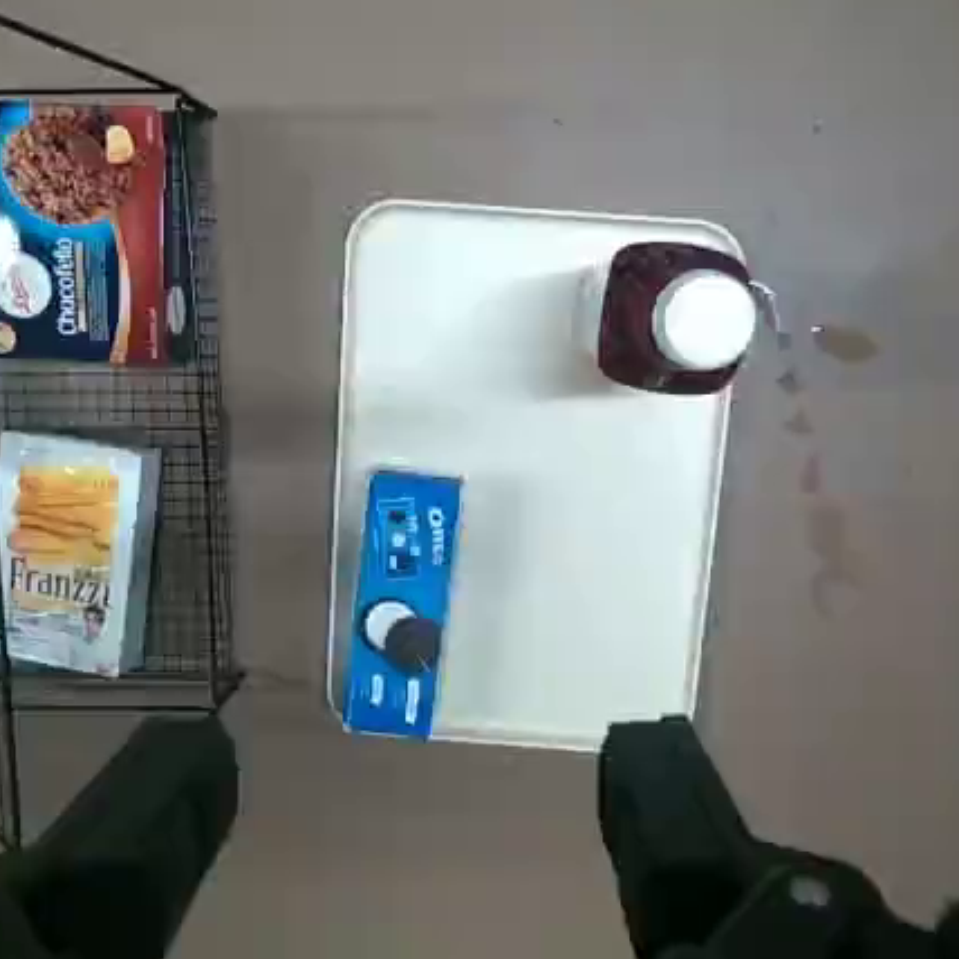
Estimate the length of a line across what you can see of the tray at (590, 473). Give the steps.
Physical size ≈ 38.5 cm
Edges: (509, 742), (546, 210)
Size in pixels = √((546 - 509)² + (742 - 210)²) = 533 px
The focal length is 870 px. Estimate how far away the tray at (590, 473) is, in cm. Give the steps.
Distance from the camera = focal length · physical size / size in pixels = 870 · 38.5 / 533 = 62.8 cm
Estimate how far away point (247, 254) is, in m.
0.595
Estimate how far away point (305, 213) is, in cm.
58.9
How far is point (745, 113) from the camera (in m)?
0.570
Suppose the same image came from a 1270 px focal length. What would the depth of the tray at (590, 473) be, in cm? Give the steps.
Distance from the camera = focal length · physical size / size in pixels = 1270 · 38.5 / 533 = 91.7 cm
